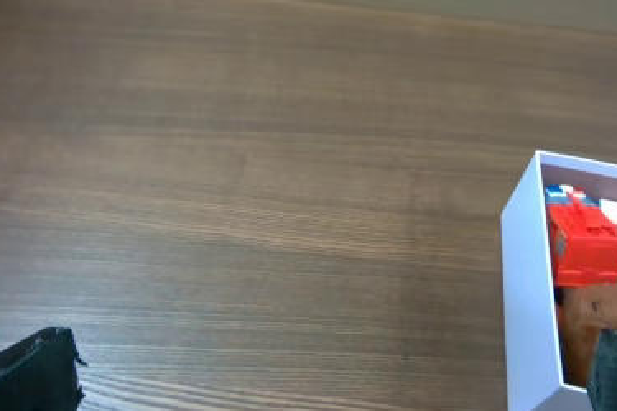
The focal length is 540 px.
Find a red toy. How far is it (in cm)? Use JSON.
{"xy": [586, 237], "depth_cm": 37.6}
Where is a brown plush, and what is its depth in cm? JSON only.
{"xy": [601, 306], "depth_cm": 36.4}
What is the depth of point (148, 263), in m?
0.436
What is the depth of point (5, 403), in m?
0.075
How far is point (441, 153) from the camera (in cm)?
54.2
